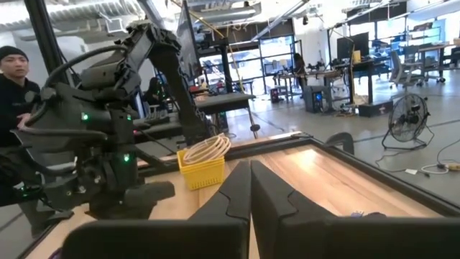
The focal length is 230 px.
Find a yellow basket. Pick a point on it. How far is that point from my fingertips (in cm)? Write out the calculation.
Where the fingertips would meet: at (250, 171), depth ≈ 10.9 cm
Yellow basket: at (203, 173), depth ≈ 59.6 cm
Forward = object depth - fingertip depth = 59.6 - 10.9 = 48.7 cm
Right of the fingertips ≈ -7.2 cm
Down from the fingertips ≈ 8.9 cm
Distance = sqrt(forward^2 + right^2 + down^2) = sqrt(48.7^2 + (-7.2)^2 + 8.9^2) = 50.0 cm
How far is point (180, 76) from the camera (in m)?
0.613
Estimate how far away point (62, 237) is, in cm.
48.8
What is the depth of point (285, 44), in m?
5.211
